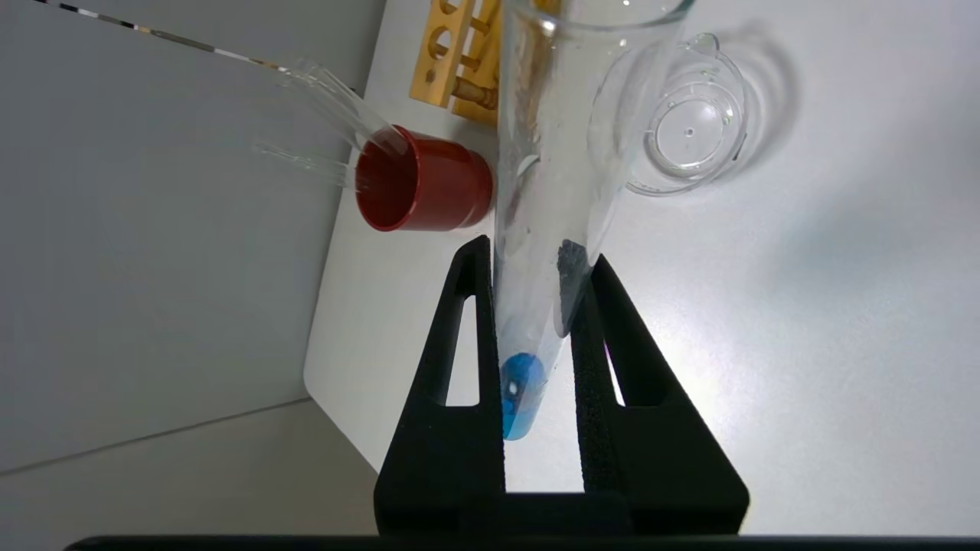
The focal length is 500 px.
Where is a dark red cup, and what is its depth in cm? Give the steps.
Location: (423, 184)
Edge pixels: (424, 135), (424, 229)
Apparent size = 229 - 135 = 94 px
Physical size ≈ 7.3 cm
Distance = focal length × physical size / apparent size = 500 × 7.3 / 94 = 38.8 cm
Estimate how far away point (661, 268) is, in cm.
33.5
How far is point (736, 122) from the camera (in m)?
0.301
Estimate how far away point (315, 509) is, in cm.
82.0
